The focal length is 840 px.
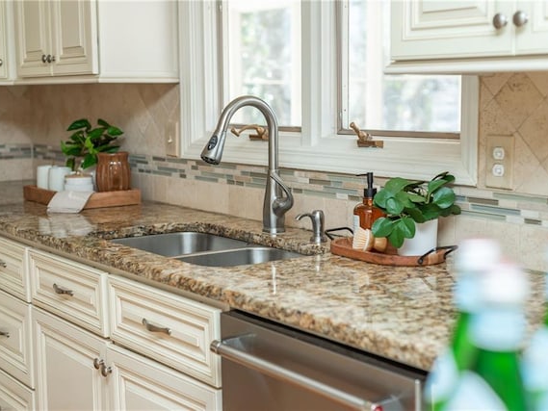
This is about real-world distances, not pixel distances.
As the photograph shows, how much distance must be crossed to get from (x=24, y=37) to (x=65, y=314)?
4.44ft

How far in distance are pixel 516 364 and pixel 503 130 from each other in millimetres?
1332

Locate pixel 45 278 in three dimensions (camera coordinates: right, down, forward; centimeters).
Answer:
(-68, 22, 251)

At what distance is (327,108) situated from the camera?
2464 mm

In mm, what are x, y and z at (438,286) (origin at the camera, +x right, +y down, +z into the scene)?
(334, 164, 1708)

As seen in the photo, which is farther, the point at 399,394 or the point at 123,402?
the point at 123,402

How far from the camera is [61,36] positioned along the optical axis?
299cm

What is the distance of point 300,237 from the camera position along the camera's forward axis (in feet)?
7.70

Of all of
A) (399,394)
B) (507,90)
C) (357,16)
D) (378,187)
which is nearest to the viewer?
(399,394)

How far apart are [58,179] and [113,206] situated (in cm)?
32

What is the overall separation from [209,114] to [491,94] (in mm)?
1228

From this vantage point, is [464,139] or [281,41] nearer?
[464,139]

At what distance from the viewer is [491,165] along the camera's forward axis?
194cm

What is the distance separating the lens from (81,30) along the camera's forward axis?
2.86 meters

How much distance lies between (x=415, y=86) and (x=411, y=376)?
3552 millimetres

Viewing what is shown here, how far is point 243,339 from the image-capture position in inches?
66.1

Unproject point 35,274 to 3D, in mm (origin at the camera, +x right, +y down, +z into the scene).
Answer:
(-733, 213, 2576)

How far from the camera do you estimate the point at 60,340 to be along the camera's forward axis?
8.11 feet

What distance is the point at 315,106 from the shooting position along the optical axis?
2.47 meters

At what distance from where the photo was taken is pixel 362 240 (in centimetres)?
201

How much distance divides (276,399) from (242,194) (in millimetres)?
1231

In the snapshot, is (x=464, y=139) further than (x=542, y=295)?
Yes

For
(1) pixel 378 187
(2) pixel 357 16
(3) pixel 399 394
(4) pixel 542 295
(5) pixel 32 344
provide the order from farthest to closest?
(2) pixel 357 16, (5) pixel 32 344, (1) pixel 378 187, (4) pixel 542 295, (3) pixel 399 394
